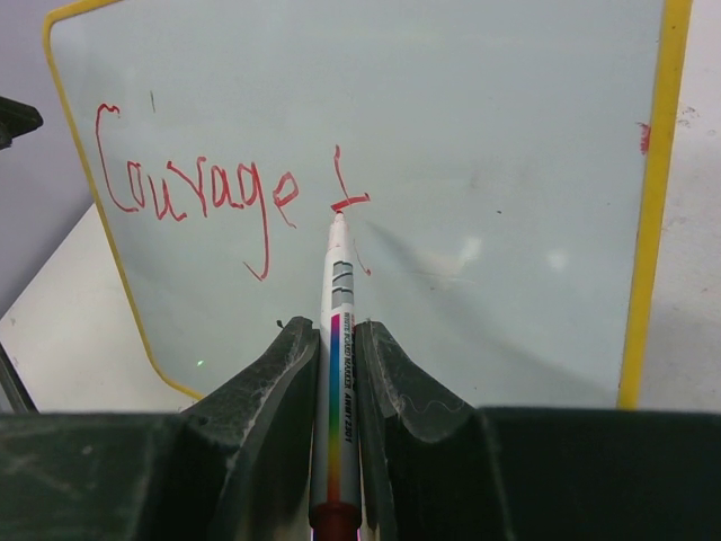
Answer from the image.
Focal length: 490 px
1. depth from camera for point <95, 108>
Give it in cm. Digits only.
30.3
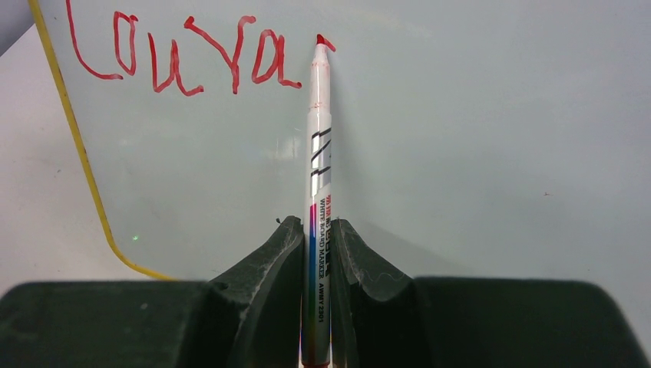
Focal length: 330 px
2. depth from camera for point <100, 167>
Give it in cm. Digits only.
22.3
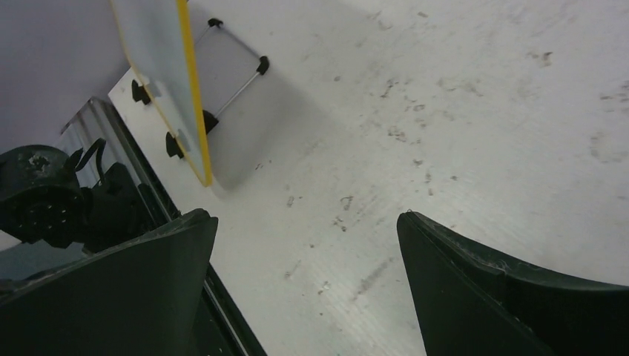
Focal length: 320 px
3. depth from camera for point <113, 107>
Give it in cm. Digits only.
55.3
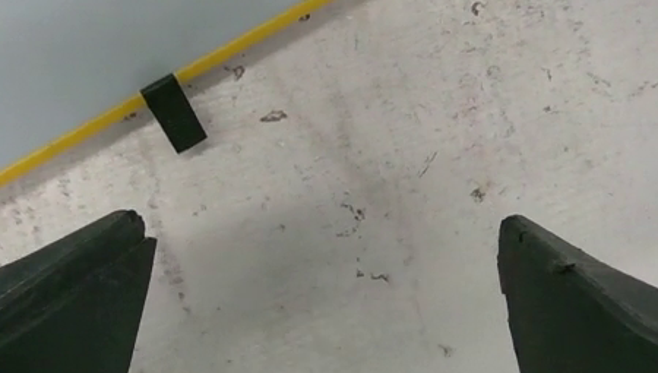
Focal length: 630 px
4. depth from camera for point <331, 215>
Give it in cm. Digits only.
26.7
